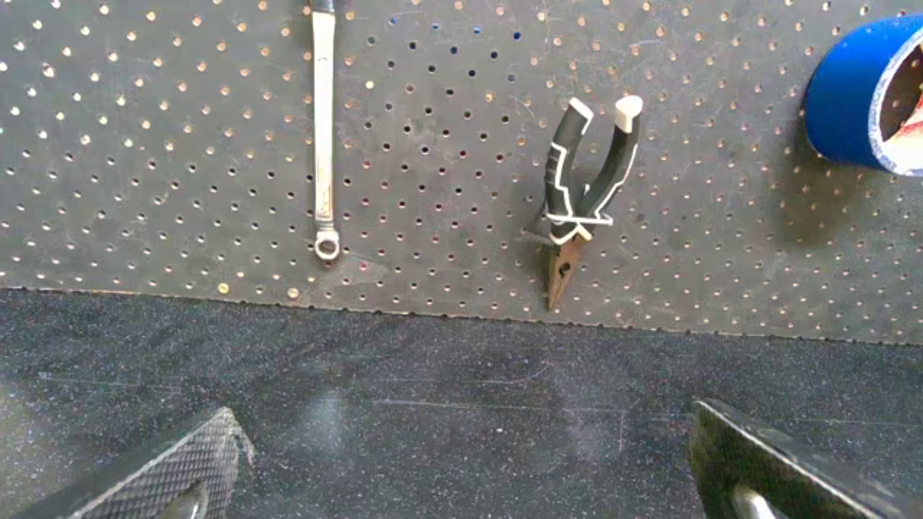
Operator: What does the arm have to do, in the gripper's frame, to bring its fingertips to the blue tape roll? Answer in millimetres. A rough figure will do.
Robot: 226 right; 46 up; 244 forward
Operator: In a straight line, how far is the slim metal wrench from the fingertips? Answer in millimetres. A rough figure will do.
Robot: 263
